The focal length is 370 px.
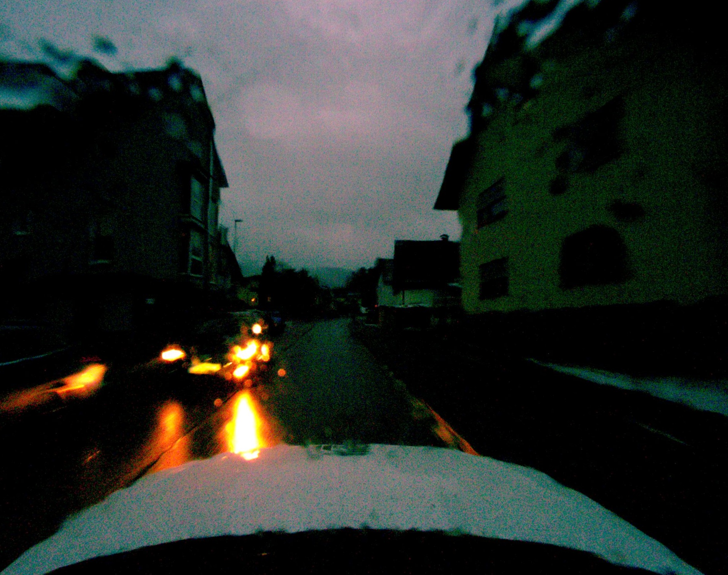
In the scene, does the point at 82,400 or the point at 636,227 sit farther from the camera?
the point at 636,227

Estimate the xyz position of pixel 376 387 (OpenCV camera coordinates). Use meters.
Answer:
(0.19, 1.86, 6.88)

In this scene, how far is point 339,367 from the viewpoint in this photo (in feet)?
30.1

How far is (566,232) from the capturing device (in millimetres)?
10728

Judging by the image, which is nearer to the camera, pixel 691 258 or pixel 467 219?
pixel 691 258

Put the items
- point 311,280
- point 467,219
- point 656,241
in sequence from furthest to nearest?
point 311,280
point 467,219
point 656,241

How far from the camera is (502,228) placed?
13771 millimetres

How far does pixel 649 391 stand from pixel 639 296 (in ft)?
14.6

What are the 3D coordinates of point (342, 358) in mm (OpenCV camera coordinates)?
(-702, 2087, 10908)

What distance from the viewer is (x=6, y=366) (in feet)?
11.2

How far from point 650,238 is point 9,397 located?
10862 millimetres

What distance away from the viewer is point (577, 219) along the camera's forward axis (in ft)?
33.8

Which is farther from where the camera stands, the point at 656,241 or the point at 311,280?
the point at 311,280

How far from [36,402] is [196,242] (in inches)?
659

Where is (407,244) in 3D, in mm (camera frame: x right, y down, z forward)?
(4602, -4710, 42706)

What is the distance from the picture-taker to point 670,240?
25.9 ft

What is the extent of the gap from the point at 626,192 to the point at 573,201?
160 cm

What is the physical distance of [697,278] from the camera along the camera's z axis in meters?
7.38

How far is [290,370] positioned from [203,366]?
95.5 inches

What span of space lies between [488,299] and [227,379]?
10713 mm

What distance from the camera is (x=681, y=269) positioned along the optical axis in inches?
302

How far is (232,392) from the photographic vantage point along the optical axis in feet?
21.7

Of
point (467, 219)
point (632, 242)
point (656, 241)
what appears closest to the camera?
point (656, 241)
